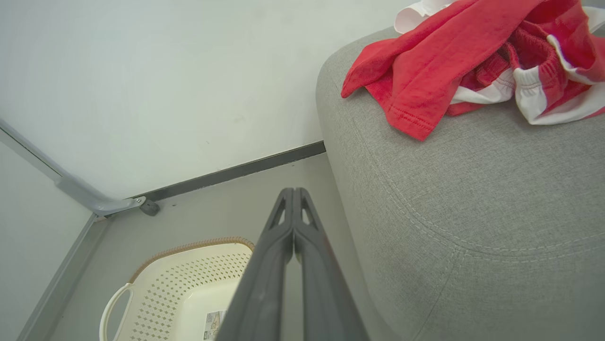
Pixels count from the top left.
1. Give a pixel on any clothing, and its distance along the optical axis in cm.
column 426, row 61, 23.3 cm
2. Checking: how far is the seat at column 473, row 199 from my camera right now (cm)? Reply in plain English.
From the lens, the seat at column 473, row 199 is about 19.7 cm away.
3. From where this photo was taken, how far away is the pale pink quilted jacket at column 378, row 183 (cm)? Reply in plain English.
I can't answer that: there isn't a pale pink quilted jacket in the photo.
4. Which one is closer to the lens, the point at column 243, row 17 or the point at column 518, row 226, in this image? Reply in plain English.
Of the point at column 243, row 17 and the point at column 518, row 226, nearest the camera position is the point at column 518, row 226.
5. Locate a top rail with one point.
I don't see the top rail anywhere in the frame.
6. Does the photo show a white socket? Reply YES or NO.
NO.
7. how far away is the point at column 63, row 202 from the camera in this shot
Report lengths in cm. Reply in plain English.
The point at column 63, row 202 is at a depth of 76.3 cm.
